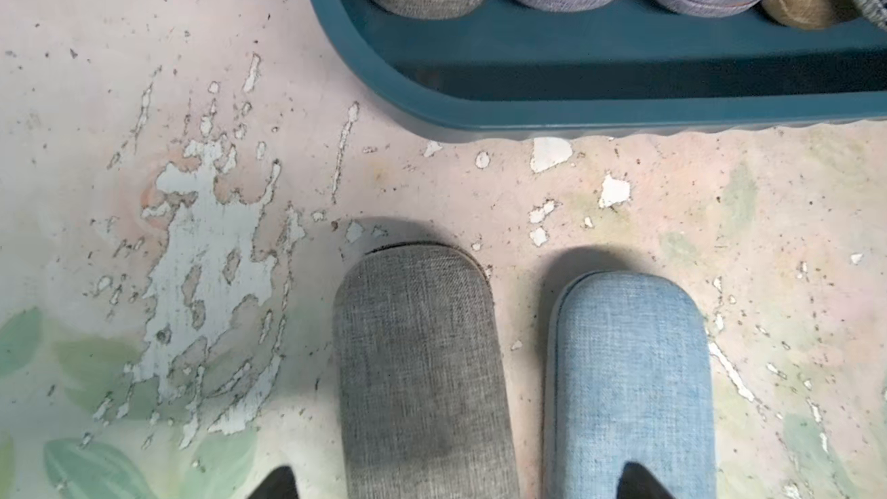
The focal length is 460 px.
Query: What's the depth of the dark teal storage box at (509, 72) in this frame (inches)? Number only.
Result: 8.1
Query: How much should the claw move across and up or down to aim at the dark teal storage box at (509, 72) (inches)?
Result: 0.9 to the right; 1.8 up
